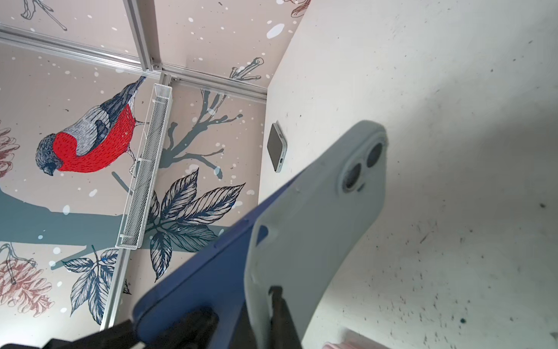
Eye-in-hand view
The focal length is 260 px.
Seen from the camera, the point at (263, 58) lies further off than the point at (244, 250) by about 68.3 centimeters.
The distance from the camera to the point at (354, 82) is 35.3 centimeters.
From the look of it, the point at (208, 40) is 73.7 centimeters from the camera.
